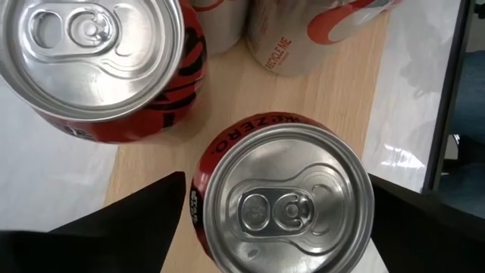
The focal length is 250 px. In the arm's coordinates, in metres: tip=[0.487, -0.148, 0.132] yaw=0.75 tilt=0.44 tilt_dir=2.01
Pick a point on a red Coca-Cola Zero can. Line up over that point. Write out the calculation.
Red Coca-Cola Zero can: at (284, 201)
Spot straight below the gripper: (267, 181)
Error right in the image: about -0.002 m
Error up in the image: about -0.004 m
Image right, in the arm's axes = (cos(yaw), sin(yaw)) = (cos(0.75), sin(0.75)) = (0.732, 0.682)
Image up, in the arm's axes = (-sin(yaw), cos(yaw)) = (-0.682, 0.732)
Move = error right * image right + error up * image up = -0.002 * (0.732, 0.682) + (-0.004) * (-0.682, 0.732) = (0.001, -0.004) m
Target = tip + move = (0.487, -0.148) + (0.001, -0.004) = (0.488, -0.152) m
Length of the move = sqrt(0.001^2 + (-0.004)^2) = 0.004 m
Lined up already (within 0.02 m)? 0.004 < 0.02, so yes
